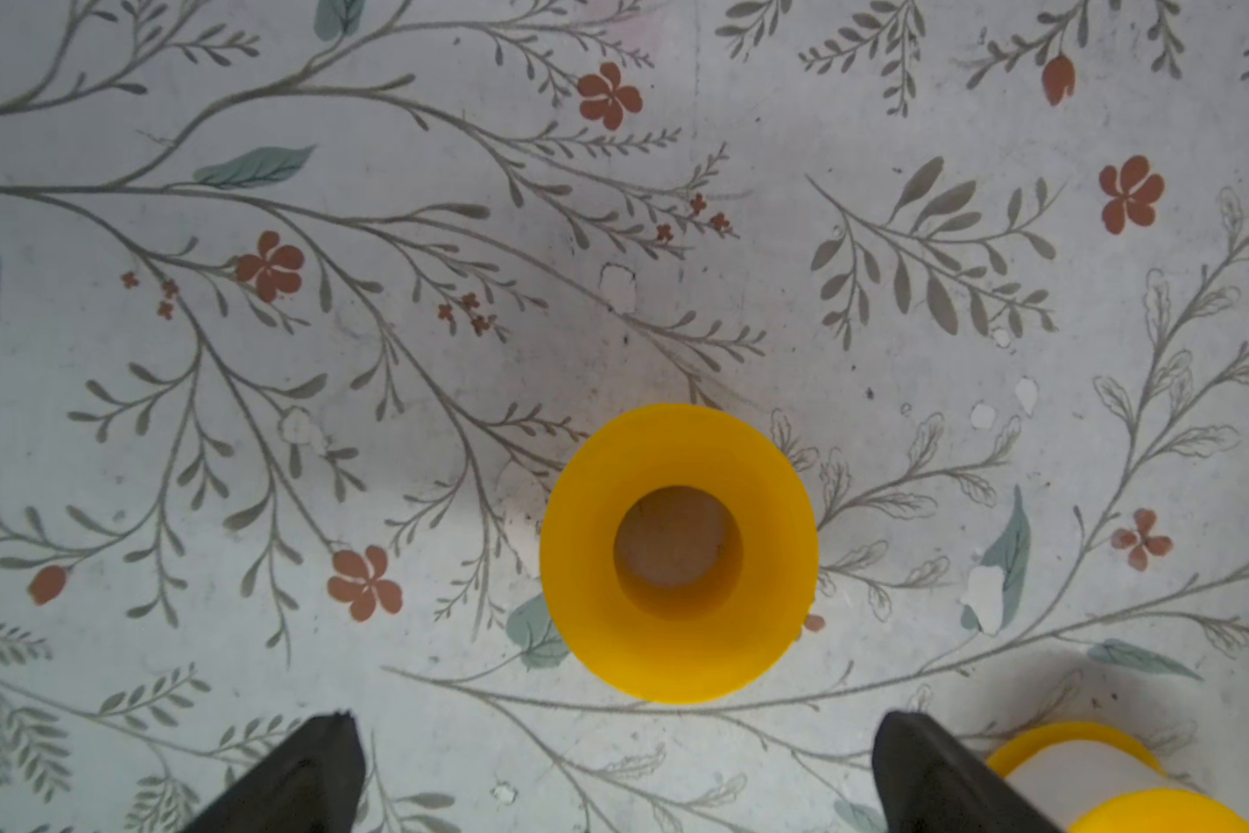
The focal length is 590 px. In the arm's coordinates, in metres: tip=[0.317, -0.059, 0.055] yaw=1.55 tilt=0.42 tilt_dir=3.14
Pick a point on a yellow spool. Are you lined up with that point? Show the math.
Yellow spool: at (636, 455)
Where the gripper would land: (636, 668)
Gap right in the picture ≈ 0.000 m
Gap up in the picture ≈ 0.041 m
Picture right, in the arm's axes = (cos(yaw), sin(yaw)) = (cos(1.55), sin(1.55)) = (0.021, 1.000)
Picture up, in the arm's axes = (-sin(yaw), cos(yaw)) = (-1.000, 0.021)
Move = gap right × picture right + gap up × picture up = 0.000 × (0.021, 1.000) + 0.041 × (-1.000, 0.021) = (-0.041, 0.001) m
New position = tip + move = (0.317, -0.059) + (-0.041, 0.001) = (0.276, -0.058) m
Distance to move = √((-0.041)² + 0.001²) = 0.041 m
Lined up (within 0.02 m)? 0.041 ≥ 0.02, so no
